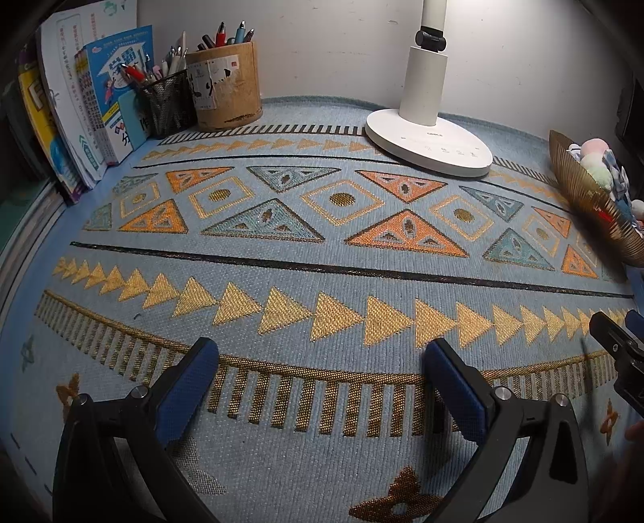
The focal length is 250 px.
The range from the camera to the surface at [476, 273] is 139 millimeters.
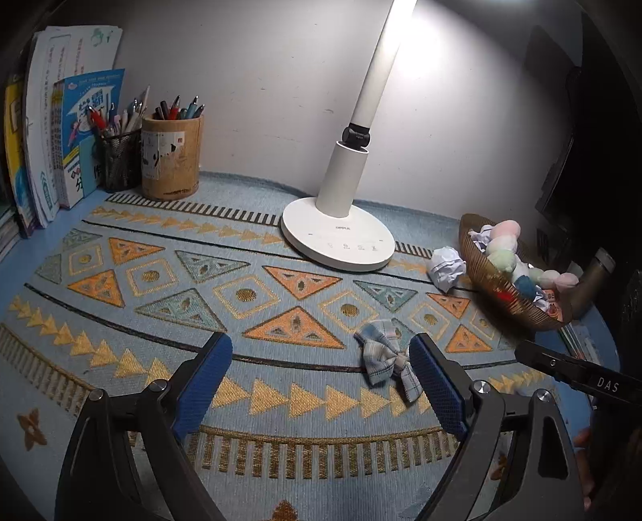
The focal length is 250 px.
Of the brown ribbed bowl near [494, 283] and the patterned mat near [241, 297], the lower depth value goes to the patterned mat.
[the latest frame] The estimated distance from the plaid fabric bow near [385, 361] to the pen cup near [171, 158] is 343 millimeters.
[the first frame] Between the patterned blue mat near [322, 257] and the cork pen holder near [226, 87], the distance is 255 millimeters.
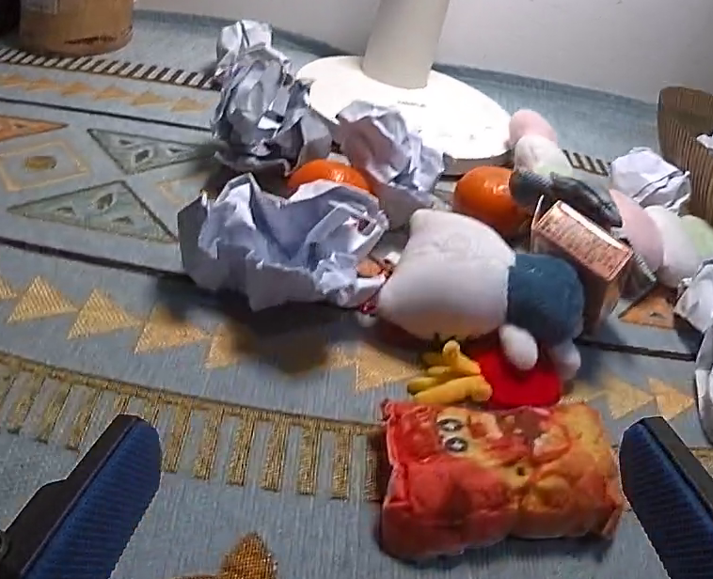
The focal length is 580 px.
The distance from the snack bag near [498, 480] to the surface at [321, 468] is 55 millimeters.
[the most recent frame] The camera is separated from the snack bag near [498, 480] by 160 millimeters.
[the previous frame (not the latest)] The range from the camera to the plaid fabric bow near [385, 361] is 181 millimeters.
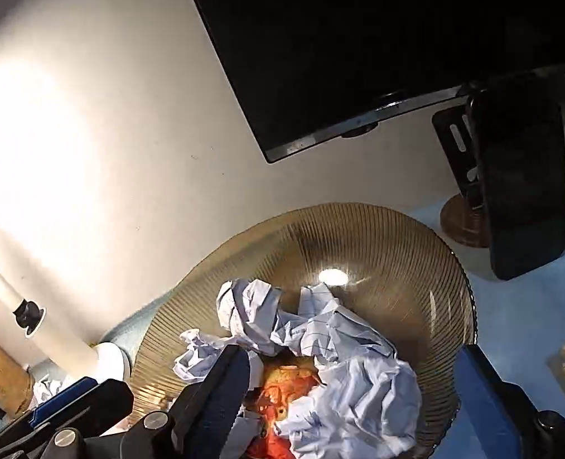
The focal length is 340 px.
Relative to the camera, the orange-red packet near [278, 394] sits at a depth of 236 millimeters.
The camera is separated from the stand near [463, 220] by 313 millimeters.
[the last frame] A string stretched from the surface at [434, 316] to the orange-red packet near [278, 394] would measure 128 millimeters.
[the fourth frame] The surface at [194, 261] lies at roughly 385 millimeters from the camera.
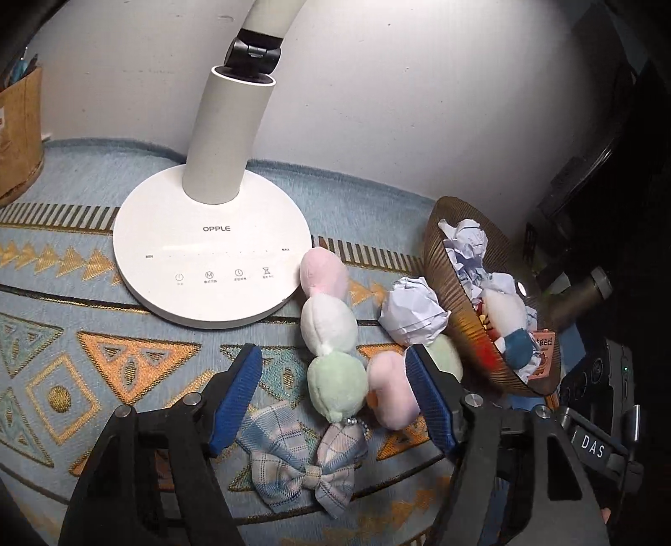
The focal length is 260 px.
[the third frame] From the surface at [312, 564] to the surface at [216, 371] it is 76 millimeters.
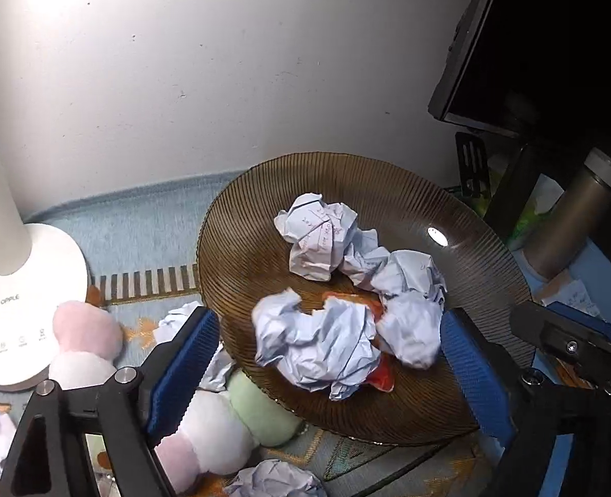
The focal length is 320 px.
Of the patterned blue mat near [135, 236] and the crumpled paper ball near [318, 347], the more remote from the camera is the patterned blue mat.
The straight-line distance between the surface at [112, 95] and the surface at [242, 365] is 226 millimeters.
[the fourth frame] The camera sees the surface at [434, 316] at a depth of 206 millimeters.
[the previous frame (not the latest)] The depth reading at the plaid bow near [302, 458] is 118 millimeters.
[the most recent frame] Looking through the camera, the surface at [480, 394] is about 74 millimeters away.
